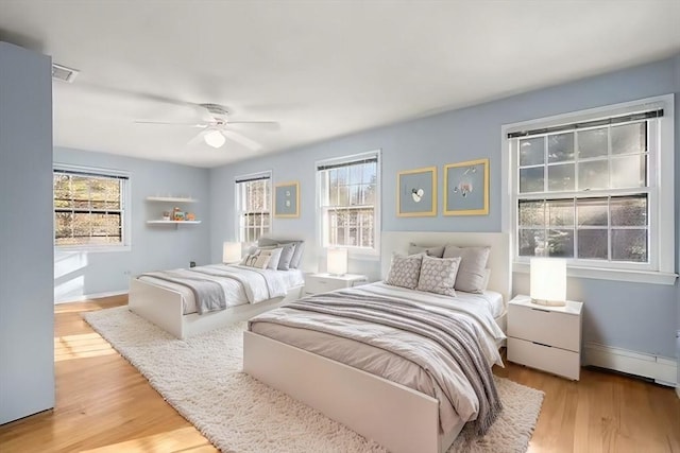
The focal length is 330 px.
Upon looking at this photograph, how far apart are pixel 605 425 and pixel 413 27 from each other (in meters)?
2.72

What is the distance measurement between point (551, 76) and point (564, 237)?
1395 mm

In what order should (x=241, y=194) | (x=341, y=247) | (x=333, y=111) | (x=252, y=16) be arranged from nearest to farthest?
(x=252, y=16) → (x=333, y=111) → (x=341, y=247) → (x=241, y=194)

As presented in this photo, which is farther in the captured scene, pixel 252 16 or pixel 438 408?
pixel 252 16

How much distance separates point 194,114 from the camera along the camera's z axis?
360 centimetres

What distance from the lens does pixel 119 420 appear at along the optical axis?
82.9 inches

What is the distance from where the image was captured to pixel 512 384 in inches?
98.9

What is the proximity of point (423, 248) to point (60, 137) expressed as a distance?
5.05 m

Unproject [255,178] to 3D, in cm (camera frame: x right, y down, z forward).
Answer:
(-152, -86, 598)

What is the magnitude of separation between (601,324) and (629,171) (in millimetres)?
1281

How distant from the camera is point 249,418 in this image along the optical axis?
6.81 feet

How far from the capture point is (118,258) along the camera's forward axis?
5.70 m

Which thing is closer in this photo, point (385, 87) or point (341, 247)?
point (385, 87)

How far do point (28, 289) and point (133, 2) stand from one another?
186 centimetres

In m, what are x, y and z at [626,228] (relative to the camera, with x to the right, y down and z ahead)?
(2.35, 0.02, 2.72)

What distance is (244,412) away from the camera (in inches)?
84.1

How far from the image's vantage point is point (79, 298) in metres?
5.24

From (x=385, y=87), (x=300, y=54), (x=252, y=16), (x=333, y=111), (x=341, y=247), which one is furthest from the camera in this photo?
(x=341, y=247)

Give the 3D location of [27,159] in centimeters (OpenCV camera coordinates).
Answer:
(-199, -43, 212)

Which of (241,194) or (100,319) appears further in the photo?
(241,194)

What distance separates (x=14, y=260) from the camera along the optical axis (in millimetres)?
2061

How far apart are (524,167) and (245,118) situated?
2.98 m

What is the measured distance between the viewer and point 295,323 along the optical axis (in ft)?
7.63
